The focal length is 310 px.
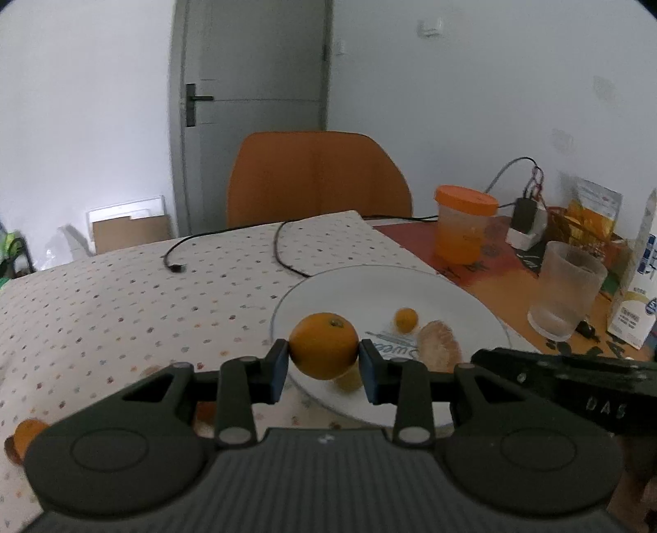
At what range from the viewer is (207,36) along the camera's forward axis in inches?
44.23

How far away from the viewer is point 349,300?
0.311 meters

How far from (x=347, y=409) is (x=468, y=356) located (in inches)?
5.26

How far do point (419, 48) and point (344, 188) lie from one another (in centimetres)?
72.6

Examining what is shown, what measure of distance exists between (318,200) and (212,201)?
3.423 feet

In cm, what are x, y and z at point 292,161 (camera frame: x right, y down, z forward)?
(-8.4, -27.6, 70.8)

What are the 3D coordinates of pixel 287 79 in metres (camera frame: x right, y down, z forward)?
(-0.220, -1.080, 1.434)

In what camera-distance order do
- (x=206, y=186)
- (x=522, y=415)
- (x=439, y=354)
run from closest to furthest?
(x=522, y=415) < (x=439, y=354) < (x=206, y=186)

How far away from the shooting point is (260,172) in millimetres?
653

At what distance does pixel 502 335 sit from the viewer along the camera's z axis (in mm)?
240

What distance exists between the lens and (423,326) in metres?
0.286

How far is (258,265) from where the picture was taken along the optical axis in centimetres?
40.0

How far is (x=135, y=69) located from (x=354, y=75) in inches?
44.70

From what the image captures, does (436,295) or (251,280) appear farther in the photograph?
(251,280)

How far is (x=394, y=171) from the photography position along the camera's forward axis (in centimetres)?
76.5

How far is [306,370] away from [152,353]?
18.4 centimetres

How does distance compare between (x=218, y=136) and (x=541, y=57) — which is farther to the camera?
(x=218, y=136)

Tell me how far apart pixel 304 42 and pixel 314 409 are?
1.819 m

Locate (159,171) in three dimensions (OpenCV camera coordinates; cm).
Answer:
(-88.9, -54.7, 138.5)

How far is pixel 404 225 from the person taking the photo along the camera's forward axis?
1.926 ft

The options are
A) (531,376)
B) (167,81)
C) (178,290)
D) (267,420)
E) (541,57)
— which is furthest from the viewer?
(167,81)

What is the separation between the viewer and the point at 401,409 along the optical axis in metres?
0.073

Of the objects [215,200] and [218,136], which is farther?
[215,200]
